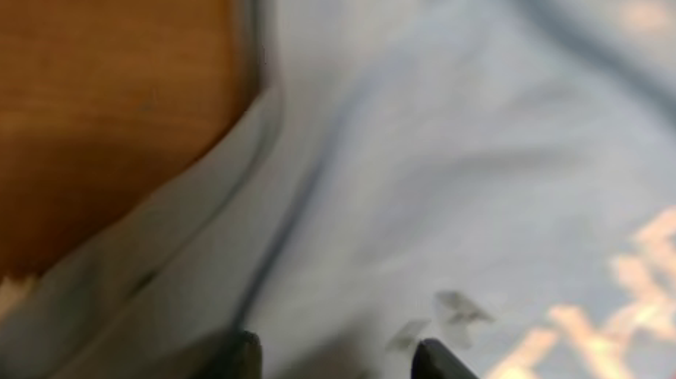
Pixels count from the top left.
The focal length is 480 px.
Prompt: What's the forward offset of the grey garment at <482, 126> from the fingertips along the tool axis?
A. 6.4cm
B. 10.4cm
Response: A

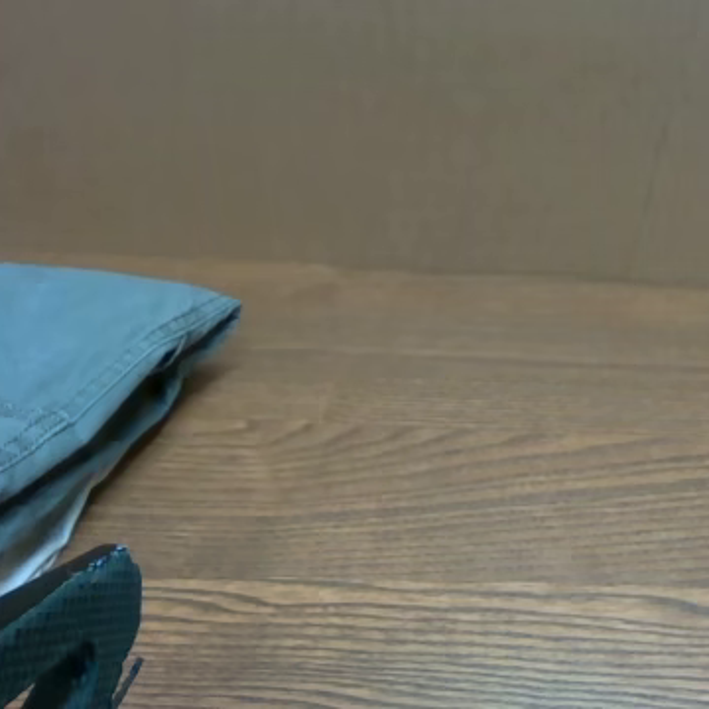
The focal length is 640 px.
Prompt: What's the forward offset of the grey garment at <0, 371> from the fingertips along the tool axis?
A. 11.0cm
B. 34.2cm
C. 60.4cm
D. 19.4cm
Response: D

